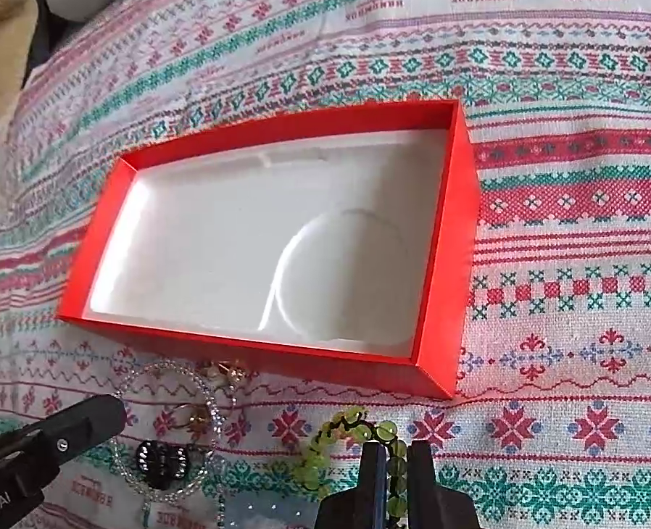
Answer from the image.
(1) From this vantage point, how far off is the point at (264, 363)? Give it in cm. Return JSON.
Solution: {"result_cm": 17.6}
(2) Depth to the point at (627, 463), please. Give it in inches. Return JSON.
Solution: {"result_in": 4.7}
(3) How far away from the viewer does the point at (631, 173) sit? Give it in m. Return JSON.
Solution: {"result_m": 0.169}
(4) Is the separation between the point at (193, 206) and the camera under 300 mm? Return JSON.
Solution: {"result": true}
